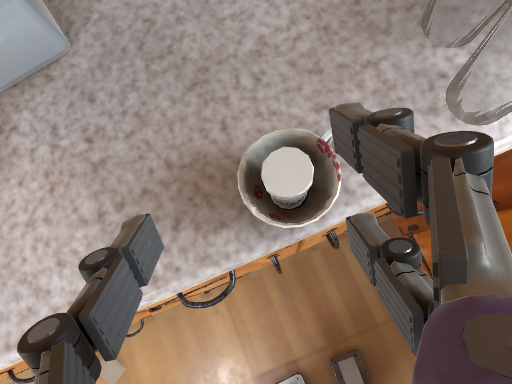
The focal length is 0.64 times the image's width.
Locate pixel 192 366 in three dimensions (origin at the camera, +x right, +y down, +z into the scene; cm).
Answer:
(-22.2, 61.1, 116.5)

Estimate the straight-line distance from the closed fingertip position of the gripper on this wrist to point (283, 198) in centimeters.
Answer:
11.9

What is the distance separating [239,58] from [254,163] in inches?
5.56

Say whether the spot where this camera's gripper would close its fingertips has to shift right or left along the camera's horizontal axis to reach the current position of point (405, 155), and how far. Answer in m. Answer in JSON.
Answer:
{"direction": "right", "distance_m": 0.041}

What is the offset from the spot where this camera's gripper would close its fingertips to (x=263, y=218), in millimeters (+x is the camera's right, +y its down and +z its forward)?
(10, 8, 122)

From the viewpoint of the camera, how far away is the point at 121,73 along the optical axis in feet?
1.257

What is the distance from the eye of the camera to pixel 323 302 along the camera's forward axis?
116.3 centimetres

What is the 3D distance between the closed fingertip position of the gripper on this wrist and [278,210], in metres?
0.178

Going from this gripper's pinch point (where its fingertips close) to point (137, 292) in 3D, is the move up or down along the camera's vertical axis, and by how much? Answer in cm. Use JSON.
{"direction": "down", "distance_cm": 2.5}

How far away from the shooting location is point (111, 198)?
352 millimetres

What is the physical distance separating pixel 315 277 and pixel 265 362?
0.336 m

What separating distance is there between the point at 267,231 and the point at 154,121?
17.3 centimetres

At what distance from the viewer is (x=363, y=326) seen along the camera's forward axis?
1.133 meters

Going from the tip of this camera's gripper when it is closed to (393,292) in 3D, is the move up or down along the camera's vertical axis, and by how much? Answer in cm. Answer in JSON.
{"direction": "down", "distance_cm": 2.1}

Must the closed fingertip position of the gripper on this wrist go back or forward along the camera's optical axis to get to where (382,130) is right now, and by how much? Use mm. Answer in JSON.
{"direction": "back", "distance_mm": 48}

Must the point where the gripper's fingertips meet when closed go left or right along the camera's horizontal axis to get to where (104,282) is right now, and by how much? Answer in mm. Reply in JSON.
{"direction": "left", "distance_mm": 48}

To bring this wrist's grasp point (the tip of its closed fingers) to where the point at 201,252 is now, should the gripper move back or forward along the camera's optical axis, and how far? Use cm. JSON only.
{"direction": "forward", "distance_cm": 18.3}

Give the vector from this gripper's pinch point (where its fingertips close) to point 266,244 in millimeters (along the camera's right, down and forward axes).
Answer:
(14, 38, 180)

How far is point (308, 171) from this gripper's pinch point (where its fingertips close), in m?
0.123

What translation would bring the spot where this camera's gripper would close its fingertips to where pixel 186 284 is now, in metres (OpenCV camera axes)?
(-0.065, 0.078, 0.182)
